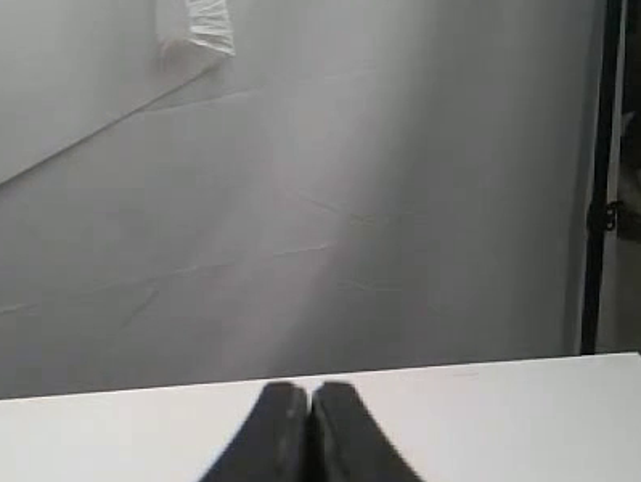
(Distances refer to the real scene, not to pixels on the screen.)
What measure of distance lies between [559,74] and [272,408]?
3.431ft

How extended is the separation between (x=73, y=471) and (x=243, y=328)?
1.867ft

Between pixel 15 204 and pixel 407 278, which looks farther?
pixel 407 278

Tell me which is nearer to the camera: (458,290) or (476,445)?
(476,445)

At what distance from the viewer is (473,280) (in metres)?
1.166

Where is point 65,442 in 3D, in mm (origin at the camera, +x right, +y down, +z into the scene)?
(-205, 162, 628)

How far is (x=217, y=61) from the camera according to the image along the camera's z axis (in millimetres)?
1011

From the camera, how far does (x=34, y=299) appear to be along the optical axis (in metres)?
1.115

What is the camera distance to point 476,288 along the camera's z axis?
3.841 ft

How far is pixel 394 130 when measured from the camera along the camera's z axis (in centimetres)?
106.9

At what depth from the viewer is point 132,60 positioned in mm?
994

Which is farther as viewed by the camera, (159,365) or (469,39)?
(159,365)

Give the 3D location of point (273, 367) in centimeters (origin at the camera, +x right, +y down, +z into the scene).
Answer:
(-7.0, 18.9, 118.1)

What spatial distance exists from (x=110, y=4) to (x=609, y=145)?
673 mm

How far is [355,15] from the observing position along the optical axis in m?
1.008

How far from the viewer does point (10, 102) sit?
3.254 feet

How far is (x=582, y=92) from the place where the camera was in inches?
42.70

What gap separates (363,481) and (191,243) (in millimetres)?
1038

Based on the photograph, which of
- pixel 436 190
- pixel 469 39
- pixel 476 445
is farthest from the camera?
pixel 436 190

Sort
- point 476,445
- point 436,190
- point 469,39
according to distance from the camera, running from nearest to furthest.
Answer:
1. point 476,445
2. point 469,39
3. point 436,190

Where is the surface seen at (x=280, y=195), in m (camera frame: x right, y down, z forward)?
(-0.055, -0.063, 1.088)

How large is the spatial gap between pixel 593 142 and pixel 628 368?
50.7cm

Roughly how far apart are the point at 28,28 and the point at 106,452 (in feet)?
1.895
